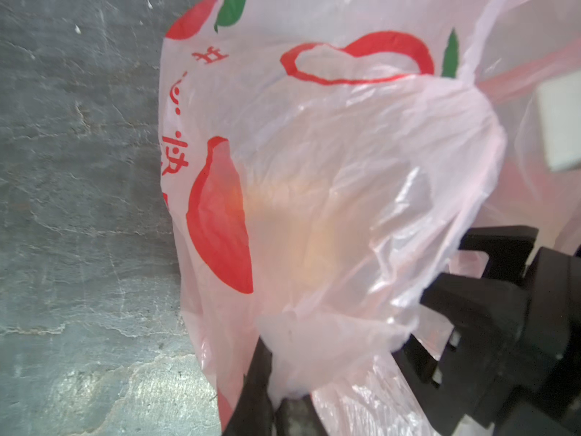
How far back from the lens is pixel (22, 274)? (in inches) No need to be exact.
5

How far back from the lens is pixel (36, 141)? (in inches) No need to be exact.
6

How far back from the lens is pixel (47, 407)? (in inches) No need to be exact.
5

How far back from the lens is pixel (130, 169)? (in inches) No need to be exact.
6

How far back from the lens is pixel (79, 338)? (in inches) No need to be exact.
6

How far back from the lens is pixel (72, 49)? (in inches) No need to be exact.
6

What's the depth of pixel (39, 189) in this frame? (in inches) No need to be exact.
6

